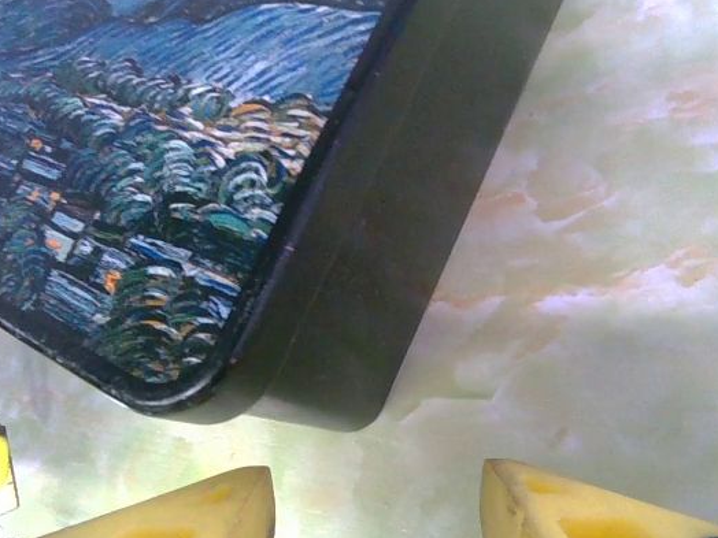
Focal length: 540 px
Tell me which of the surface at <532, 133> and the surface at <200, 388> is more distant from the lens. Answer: The surface at <532, 133>.
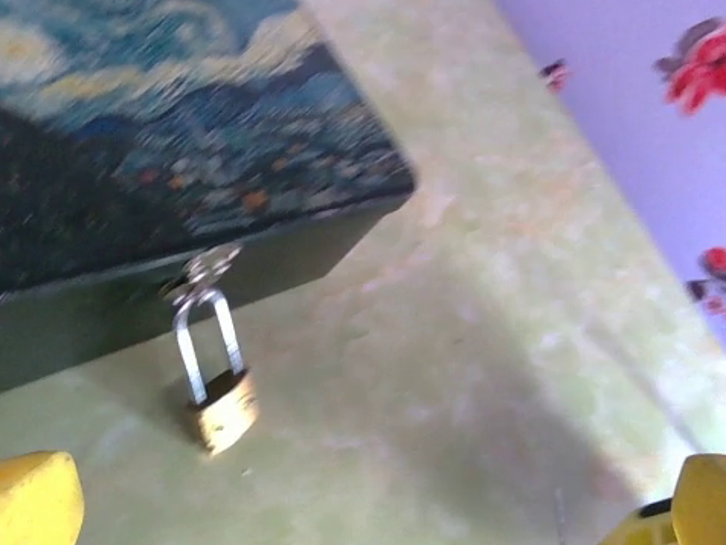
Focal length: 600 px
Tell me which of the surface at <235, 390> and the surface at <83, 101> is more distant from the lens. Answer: The surface at <235, 390>.
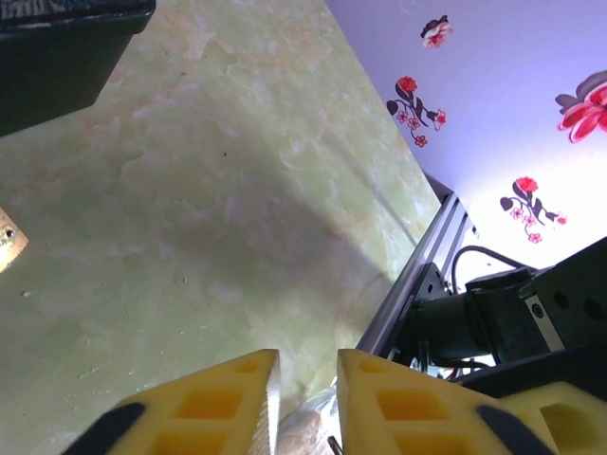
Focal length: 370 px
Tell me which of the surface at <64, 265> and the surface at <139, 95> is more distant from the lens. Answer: The surface at <139, 95>.
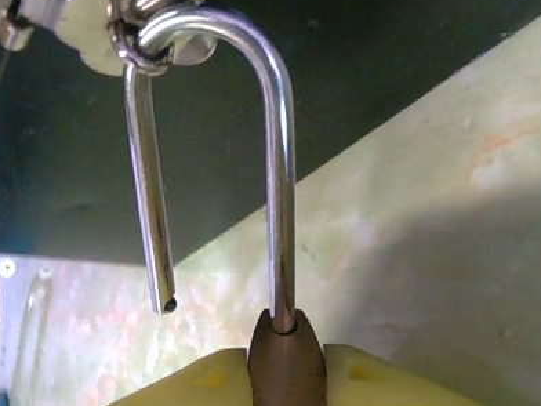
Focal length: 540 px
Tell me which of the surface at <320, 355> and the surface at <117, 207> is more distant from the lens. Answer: The surface at <117, 207>.
